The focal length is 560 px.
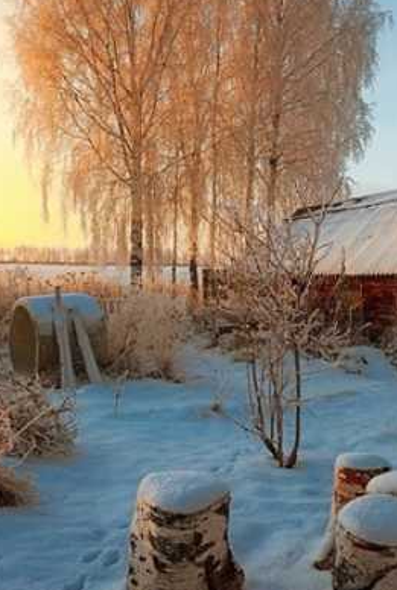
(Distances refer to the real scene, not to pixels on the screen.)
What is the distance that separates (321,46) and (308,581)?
41.8 feet

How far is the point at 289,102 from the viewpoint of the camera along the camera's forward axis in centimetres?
1272

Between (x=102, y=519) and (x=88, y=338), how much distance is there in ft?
12.8

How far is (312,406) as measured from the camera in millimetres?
6137

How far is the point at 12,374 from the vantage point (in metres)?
5.01

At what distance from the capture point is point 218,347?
938 centimetres

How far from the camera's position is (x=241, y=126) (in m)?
13.0

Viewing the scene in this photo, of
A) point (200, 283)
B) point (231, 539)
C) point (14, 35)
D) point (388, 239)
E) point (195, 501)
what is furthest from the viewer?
point (200, 283)

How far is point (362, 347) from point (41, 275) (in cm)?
637

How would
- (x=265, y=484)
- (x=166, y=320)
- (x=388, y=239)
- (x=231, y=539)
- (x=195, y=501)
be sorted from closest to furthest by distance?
1. (x=195, y=501)
2. (x=231, y=539)
3. (x=265, y=484)
4. (x=166, y=320)
5. (x=388, y=239)

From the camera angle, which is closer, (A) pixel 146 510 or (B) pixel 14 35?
(A) pixel 146 510

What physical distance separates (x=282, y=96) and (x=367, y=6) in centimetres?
347

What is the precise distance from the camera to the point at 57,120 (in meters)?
11.9

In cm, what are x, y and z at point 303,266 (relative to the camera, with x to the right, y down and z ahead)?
(79, -22, 416)

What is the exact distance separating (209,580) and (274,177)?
38.0 ft

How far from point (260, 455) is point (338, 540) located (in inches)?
95.2

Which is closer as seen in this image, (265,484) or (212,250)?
(265,484)

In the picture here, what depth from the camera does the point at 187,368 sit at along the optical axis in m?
7.68

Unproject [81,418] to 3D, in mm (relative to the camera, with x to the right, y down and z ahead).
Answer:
(-1080, 1127, 5360)

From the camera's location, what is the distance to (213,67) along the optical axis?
13.2 metres

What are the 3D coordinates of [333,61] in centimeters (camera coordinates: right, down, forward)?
(337, -581, 1317)

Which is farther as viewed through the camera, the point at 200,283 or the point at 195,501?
the point at 200,283

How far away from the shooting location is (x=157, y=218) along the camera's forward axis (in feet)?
43.3
